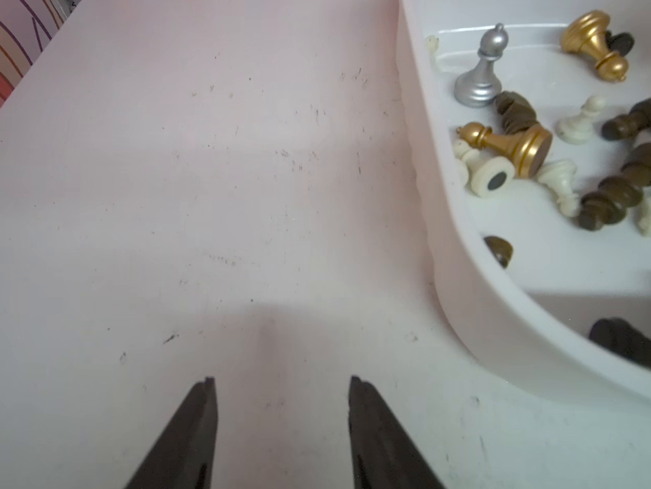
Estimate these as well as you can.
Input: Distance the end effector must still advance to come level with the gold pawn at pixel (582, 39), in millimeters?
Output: 170 millimeters.
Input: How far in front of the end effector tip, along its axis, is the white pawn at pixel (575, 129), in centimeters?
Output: 12.0 centimeters.
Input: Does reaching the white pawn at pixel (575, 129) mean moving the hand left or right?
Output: Right.
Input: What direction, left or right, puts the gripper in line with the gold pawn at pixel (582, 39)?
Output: Right.
